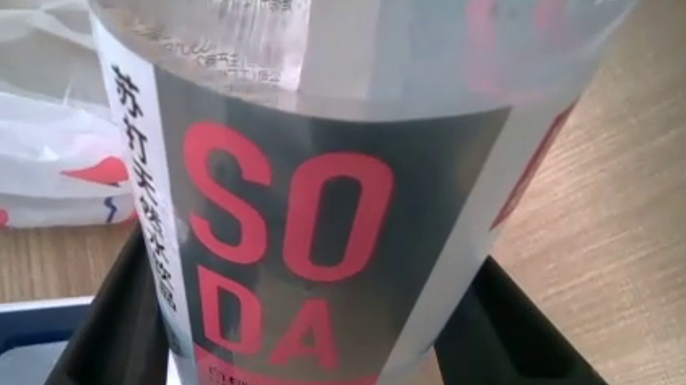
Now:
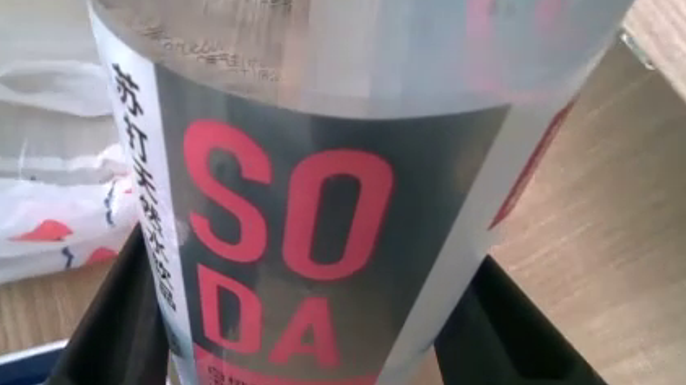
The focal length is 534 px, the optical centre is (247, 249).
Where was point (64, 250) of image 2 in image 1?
[107, 201]
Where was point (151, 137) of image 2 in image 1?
on the gripper
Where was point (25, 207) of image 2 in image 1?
[84, 140]
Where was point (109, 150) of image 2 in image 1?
hidden
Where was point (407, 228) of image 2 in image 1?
on the gripper
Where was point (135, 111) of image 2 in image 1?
on the gripper
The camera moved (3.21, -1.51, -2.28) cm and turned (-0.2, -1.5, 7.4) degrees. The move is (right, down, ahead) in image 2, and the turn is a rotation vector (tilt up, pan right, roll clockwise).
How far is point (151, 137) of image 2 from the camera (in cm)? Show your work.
Same point in image 1: it moves with the camera, so can't triangulate
Depth ≈ 6.0 cm
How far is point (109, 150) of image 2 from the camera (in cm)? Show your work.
Same point in image 1: hidden, so can't triangulate
Depth ≈ 34.1 cm
